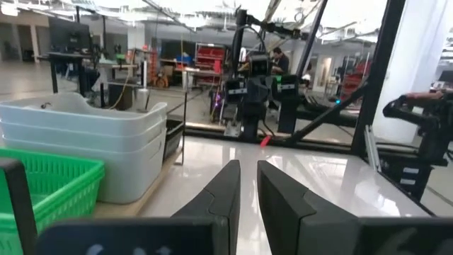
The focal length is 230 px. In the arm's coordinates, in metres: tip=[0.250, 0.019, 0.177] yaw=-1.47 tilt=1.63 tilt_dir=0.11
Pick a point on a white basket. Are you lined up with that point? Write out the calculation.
White basket: pixel (132, 167)
Where the gripper would land if it went straight down: below the image
Error right in the image: about -0.135 m
Error up in the image: about 0.194 m
Image right, in the arm's axes = (cos(yaw), sin(yaw)) = (cos(-1.47), sin(-1.47)) = (0.101, -0.995)
Image up, in the arm's axes = (-sin(yaw), cos(yaw)) = (0.995, 0.101)
Move = error right * image right + error up * image up = -0.135 * (0.101, -0.995) + 0.194 * (0.995, 0.101) = (0.179, 0.154) m
Target = tip + move = (0.250, 0.019) + (0.179, 0.154) = (0.429, 0.173) m
Length of the move = sqrt(0.179^2 + 0.154^2) = 0.236 m
Lined up (within 0.02 m)? 0.236 >= 0.02, so no
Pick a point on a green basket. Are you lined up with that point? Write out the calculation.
Green basket: pixel (64, 177)
Where the gripper would land if it went straight down: below the image
Error right in the image: about -0.226 m
Error up in the image: about 0.181 m
Image right, in the arm's axes = (cos(yaw), sin(yaw)) = (cos(-1.47), sin(-1.47)) = (0.101, -0.995)
Image up, in the arm's axes = (-sin(yaw), cos(yaw)) = (0.995, 0.101)
Move = error right * image right + error up * image up = -0.226 * (0.101, -0.995) + 0.181 * (0.995, 0.101) = (0.157, 0.243) m
Target = tip + move = (0.250, 0.019) + (0.157, 0.243) = (0.407, 0.262) m
Length of the move = sqrt(0.157^2 + 0.243^2) = 0.289 m
Lined up (within 0.02 m)? 0.289 >= 0.02, so no
